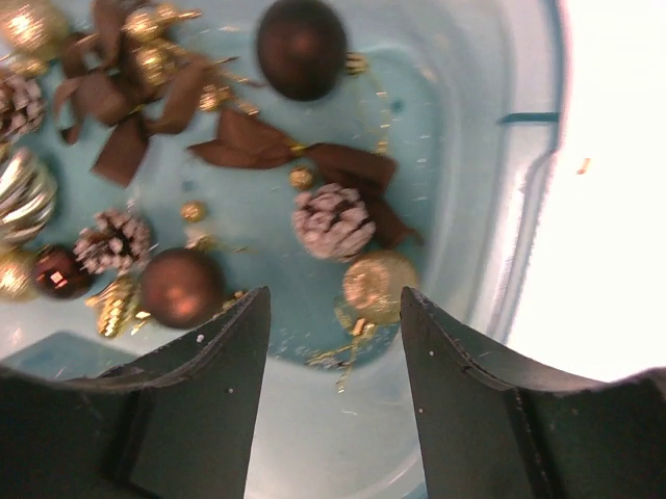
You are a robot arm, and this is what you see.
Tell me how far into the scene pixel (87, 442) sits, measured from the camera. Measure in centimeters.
4.8cm.
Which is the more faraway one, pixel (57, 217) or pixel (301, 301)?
Pixel (57, 217).
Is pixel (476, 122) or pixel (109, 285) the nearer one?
Pixel (476, 122).
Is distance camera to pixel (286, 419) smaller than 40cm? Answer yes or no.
Yes.
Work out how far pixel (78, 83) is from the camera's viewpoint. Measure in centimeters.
24.2cm.
